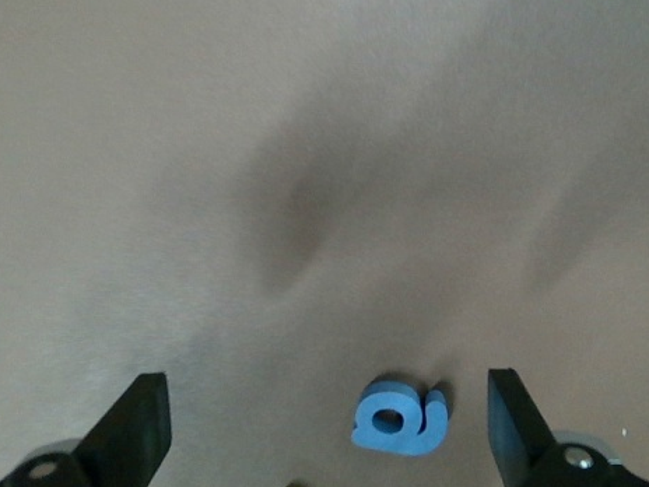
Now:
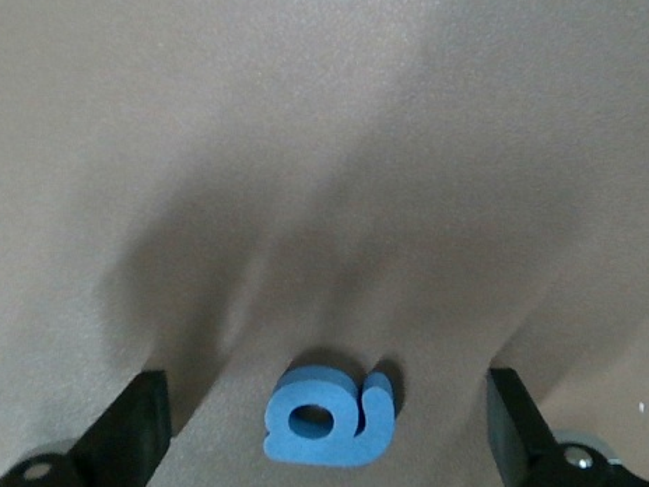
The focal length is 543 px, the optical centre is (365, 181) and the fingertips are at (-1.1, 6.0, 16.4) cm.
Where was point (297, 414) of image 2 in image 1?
[378, 415]
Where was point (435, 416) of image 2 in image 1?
[474, 423]
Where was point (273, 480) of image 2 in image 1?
[353, 460]
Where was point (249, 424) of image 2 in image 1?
[340, 418]
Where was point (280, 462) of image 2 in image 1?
[362, 448]
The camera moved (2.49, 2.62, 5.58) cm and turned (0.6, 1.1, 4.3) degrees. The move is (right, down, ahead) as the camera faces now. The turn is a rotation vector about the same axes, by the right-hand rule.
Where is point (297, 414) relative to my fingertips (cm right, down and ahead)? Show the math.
Match in image 1: (378, 415)
Lens distortion: small
Corrected for the turn = (378, 415) rotated by (-0.6, -1.1, -4.3) degrees = (385, 420)
Shift in x = 385 - 297 = 88 px
Pixels from centre = 385 - 365 = 20 px
Depth = (focal length × move right - pixels from centre × move ahead) / shift = (543 × 2.49 - 20 × 5.58) / 88 = (1352.07 - 111.6) / 88 = 1240.47 / 88 = 14.1 cm
Right of the camera = (x - centre x) × depth / focal length = (297 - 365) × 14.1 / 543 = -1.8 cm
Down from the camera = (y - centre y) × depth / focal length = (414 - 181) × 14.1 / 543 = 6.1 cm
Offset = (right, down, depth) - fingertips = (-1.8, 6.1, 14.1) - (-1.1, 6.0, 16.4) = (-0.7, 0.1, -2.3) cm
Would closing now pinch that exact spot? yes
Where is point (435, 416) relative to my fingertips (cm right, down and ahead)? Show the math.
Match in image 1: (474, 423)
Lens distortion: small
Corrected for the turn = (474, 423) rotated by (-0.6, -1.1, -4.3) degrees = (482, 420)
Shift in x = 482 - 435 = 47 px
Pixels from centre = 482 - 365 = 117 px
Depth = (focal length × move right - pixels from centre × move ahead) / shift = (543 × 2.49 - 117 × 5.58) / 47 = (1352.07 - 652.86) / 47 = 699.21 / 47 = 14.9 cm
Right of the camera = (x - centre x) × depth / focal length = (435 - 365) × 14.9 / 543 = 1.9 cm
Down from the camera = (y - centre y) × depth / focal length = (416 - 181) × 14.9 / 543 = 6.4 cm
Offset = (right, down, depth) - fingertips = (1.9, 6.4, 14.9) - (-1.1, 6.0, 16.4) = (3.0, 0.4, -1.5) cm
Would closing now pinch that exact spot? maybe
